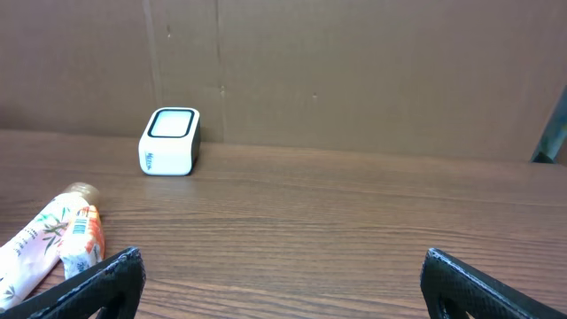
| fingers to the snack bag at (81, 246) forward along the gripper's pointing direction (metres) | 0.145 |
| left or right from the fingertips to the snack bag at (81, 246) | left |
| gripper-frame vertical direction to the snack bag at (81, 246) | down |
